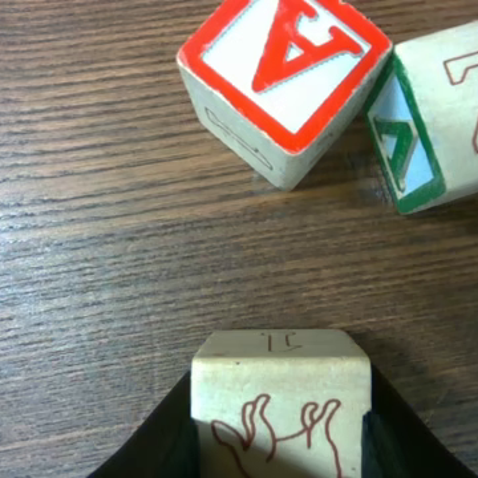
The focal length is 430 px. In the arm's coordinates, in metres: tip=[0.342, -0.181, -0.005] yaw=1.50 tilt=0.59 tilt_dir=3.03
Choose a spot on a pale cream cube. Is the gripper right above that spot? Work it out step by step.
Pale cream cube: at (282, 400)
Where the gripper would land: (283, 392)
Error right in the picture ≈ -0.001 m
Error up in the picture ≈ 0.003 m
Picture right, in the arm's axes = (cos(yaw), sin(yaw)) = (cos(1.50), sin(1.50)) = (0.071, 0.997)
Picture up, in the arm's axes = (-sin(yaw), cos(yaw)) = (-0.997, 0.071)
Move = error right * picture right + error up * picture up = -0.001 * (0.071, 0.997) + 0.003 * (-0.997, 0.071) = (-0.003, -0.001) m
Goal = tip + move = (0.342, -0.181) + (-0.003, -0.001) = (0.339, -0.182) m
Distance to move = sqrt((-0.003)^2 + (-0.001)^2) = 0.003 m
Lined up (within 0.02 m)? 0.003 < 0.02, so yes
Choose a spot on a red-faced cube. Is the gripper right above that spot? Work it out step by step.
Red-faced cube: at (283, 85)
Where the gripper would land: (283, 392)
Error right in the picture ≈ -0.001 m
Error up in the picture ≈ 0.059 m
Picture right, in the arm's axes = (cos(yaw), sin(yaw)) = (cos(1.50), sin(1.50)) = (0.071, 0.997)
Picture up, in the arm's axes = (-sin(yaw), cos(yaw)) = (-0.997, 0.071)
Move = error right * picture right + error up * picture up = -0.001 * (0.071, 0.997) + 0.059 * (-0.997, 0.071) = (-0.059, 0.003) m
Goal = tip + move = (0.342, -0.181) + (-0.059, 0.003) = (0.283, -0.178) m
Distance to move = sqrt((-0.059)^2 + 0.003^2) = 0.059 m
Lined up (within 0.02 m)? 0.059 >= 0.02, so no
